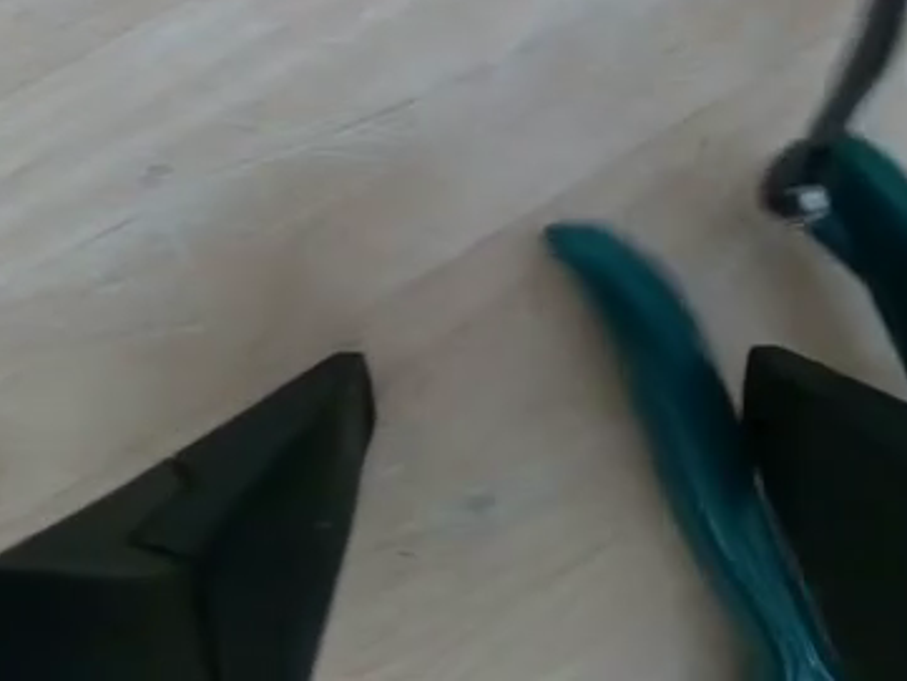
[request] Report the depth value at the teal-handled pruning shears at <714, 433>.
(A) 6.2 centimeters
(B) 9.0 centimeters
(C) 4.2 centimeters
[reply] (B) 9.0 centimeters
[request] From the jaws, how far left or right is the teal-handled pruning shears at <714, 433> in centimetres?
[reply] 1.7 centimeters right
